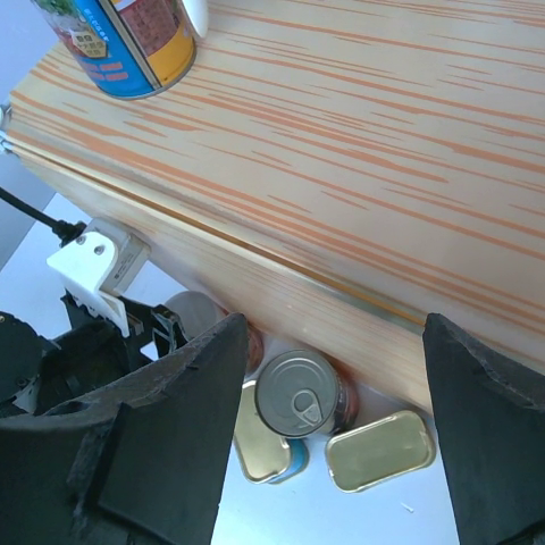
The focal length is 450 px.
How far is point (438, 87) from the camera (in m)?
0.21
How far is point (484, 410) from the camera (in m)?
0.09
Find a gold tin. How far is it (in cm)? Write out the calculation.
Pixel: (390, 447)
Edges: (330, 470), (428, 433)
Size in pixels = sqrt((428 - 330)^2 + (470 - 433)^2) = 105 px
Real size ≈ 9.6 cm
Distance = focal length * real size / size in pixels = 450 * 9.6 / 105 = 41.1 cm
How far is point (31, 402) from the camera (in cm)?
24.4
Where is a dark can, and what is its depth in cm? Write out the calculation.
Pixel: (304, 397)
Edges: (301, 349), (310, 433)
Size in pixels = sqrt((310 - 301)^2 + (433 - 349)^2) = 84 px
Real size ≈ 7.0 cm
Distance = focal length * real size / size in pixels = 450 * 7.0 / 84 = 37.5 cm
